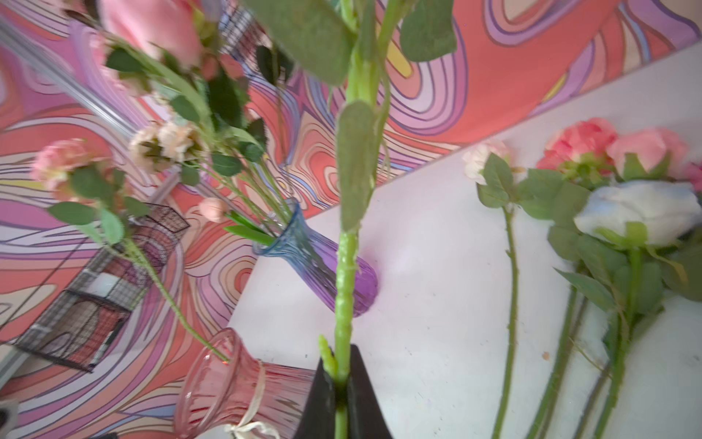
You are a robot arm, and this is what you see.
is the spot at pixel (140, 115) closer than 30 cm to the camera No.
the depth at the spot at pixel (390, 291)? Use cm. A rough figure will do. 44 cm.
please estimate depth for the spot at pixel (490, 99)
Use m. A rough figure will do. 0.48 m.
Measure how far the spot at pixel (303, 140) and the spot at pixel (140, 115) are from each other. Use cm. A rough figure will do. 51 cm.
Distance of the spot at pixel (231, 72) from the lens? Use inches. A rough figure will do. 9 in.
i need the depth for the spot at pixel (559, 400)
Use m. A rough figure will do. 0.23 m.
